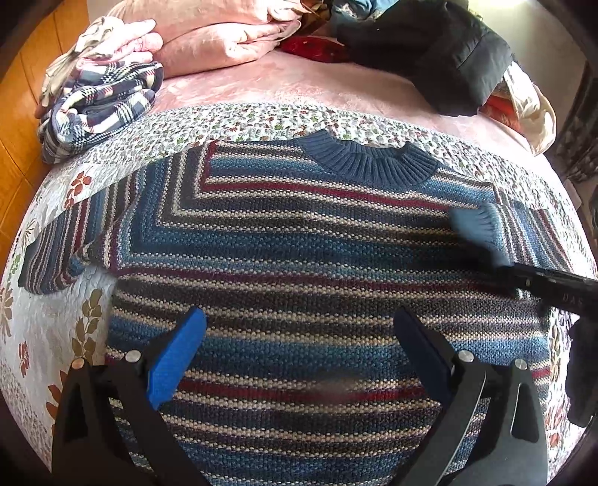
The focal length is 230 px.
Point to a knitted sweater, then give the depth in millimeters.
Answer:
(299, 239), 210 millimeters

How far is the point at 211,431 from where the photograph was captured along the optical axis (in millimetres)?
127

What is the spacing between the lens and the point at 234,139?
0.294 metres

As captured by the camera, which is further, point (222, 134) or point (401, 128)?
point (401, 128)

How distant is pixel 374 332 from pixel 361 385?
0.045 meters

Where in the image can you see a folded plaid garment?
[97,108]

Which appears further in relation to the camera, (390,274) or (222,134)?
(222,134)

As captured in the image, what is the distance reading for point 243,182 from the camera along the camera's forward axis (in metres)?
0.242

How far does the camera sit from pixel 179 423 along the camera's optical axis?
12.6 cm

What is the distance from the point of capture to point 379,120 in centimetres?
34.1

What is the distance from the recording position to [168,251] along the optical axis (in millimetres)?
198

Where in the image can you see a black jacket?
(449,52)

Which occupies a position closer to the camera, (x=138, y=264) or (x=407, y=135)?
(x=138, y=264)

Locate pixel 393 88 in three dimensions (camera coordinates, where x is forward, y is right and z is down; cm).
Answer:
(43.5, 23.0, -38.9)

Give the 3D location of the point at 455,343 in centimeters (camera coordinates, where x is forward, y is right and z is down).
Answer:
(16.4, 14.3, 9.0)

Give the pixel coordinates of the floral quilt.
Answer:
[49, 337]

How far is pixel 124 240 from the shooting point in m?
0.185

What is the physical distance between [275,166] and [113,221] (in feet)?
0.735

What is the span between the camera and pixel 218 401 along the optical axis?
140 mm

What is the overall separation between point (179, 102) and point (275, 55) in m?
0.383

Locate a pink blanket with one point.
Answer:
(224, 41)

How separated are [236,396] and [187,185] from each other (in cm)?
22.3
